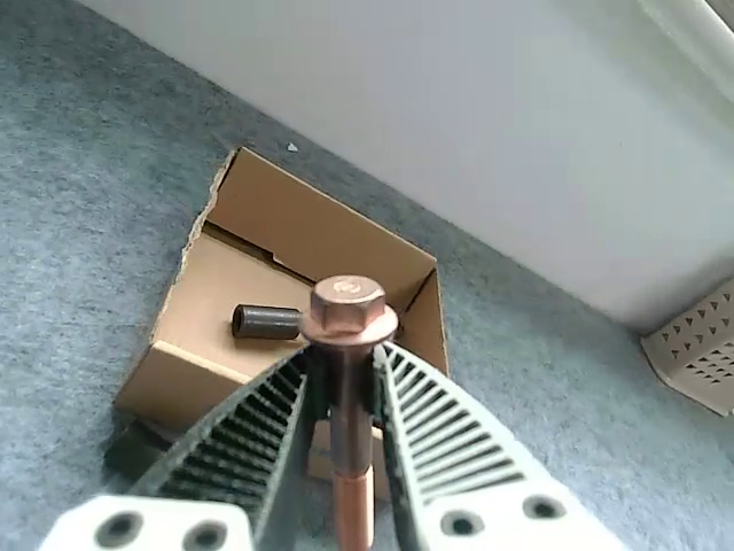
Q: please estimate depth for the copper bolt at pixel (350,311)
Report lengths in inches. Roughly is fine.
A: 4 in.
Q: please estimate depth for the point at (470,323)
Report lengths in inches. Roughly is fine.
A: 17 in.
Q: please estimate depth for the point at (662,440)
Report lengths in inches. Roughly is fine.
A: 20 in.
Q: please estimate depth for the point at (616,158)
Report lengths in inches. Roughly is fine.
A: 19 in.
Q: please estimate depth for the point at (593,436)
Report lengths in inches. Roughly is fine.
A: 17 in.
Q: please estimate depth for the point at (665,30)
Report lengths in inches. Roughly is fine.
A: 16 in.
